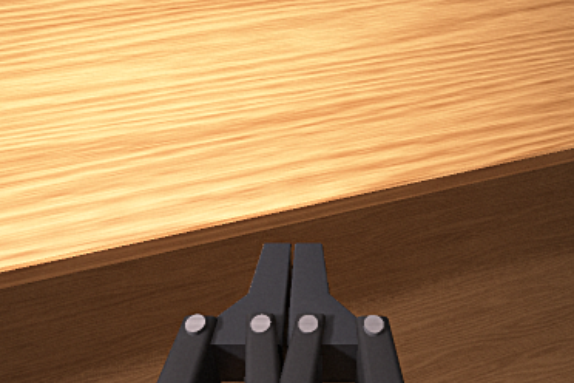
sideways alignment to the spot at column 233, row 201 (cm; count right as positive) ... -5.1
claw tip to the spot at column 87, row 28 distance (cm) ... 32.4
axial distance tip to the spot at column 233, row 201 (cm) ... 12.3
